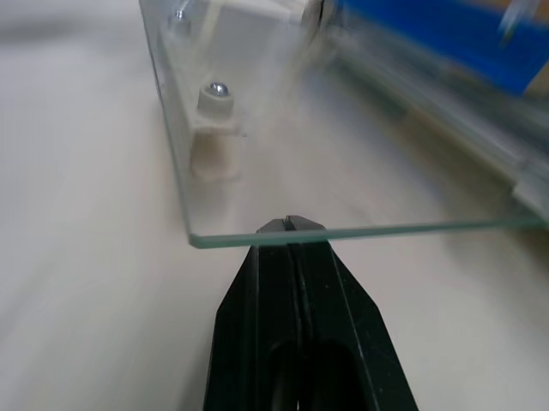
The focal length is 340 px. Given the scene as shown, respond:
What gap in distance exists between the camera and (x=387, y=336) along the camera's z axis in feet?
0.20

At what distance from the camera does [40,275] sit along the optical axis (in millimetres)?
126

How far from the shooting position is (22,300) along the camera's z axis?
0.12 metres

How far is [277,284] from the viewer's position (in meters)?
0.07

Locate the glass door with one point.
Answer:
[344,128]

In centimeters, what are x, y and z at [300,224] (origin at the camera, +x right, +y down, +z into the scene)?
(0.8, 0.5, 8.5)

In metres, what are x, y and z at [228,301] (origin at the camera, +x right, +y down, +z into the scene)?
(-0.008, 0.019, 0.066)

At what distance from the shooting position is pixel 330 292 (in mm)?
64

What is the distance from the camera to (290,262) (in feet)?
0.23

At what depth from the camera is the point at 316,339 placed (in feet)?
0.19

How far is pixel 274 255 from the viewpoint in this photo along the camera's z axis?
0.233 feet
